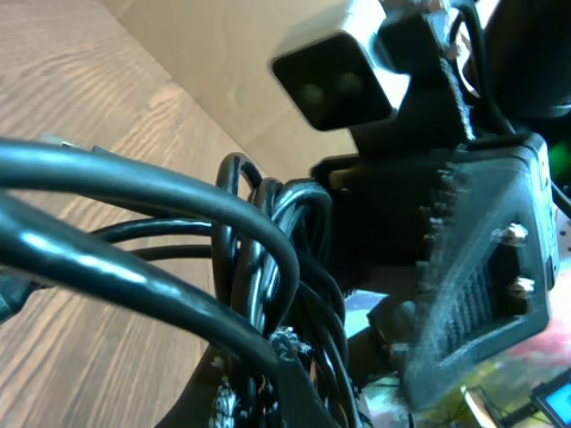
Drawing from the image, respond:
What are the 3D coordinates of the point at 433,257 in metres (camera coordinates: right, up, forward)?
(0.044, -0.013, 0.117)

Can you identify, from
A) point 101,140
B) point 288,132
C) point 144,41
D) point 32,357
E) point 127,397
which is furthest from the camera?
point 288,132

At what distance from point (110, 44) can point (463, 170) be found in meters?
0.69

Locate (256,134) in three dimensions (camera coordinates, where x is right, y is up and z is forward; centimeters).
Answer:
(-6.9, 18.5, 90.4)

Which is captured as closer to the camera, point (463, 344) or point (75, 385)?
point (463, 344)

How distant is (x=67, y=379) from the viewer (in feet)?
0.74

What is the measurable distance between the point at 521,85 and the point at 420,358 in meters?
0.14

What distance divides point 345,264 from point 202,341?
220mm

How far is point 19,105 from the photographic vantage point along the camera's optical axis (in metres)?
0.35

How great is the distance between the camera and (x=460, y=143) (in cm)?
16.0

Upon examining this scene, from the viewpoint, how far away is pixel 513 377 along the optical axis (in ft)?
4.85

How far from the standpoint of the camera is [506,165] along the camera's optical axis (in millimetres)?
126

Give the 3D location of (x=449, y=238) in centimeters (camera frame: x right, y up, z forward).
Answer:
(4.8, -0.7, 11.8)

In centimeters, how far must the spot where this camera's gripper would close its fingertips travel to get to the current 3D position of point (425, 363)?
4.7

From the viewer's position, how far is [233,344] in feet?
0.20

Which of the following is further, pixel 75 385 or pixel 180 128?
pixel 180 128

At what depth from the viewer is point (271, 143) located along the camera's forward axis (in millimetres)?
919

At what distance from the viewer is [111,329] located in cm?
27.8

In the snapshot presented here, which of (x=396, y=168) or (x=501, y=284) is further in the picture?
(x=396, y=168)

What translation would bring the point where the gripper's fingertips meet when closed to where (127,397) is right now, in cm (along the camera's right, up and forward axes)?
(-10.0, -9.1, 15.9)

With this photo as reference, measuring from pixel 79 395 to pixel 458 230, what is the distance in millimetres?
233

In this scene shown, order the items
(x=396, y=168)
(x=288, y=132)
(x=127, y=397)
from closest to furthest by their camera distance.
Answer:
(x=396, y=168), (x=127, y=397), (x=288, y=132)

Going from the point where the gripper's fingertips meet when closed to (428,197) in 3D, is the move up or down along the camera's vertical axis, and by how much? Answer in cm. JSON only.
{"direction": "up", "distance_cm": 4.0}

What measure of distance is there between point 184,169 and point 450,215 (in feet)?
1.63

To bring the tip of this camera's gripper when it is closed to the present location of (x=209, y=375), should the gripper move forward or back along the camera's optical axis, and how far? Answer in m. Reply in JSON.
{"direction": "back", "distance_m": 0.024}

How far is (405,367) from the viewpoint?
0.10 meters
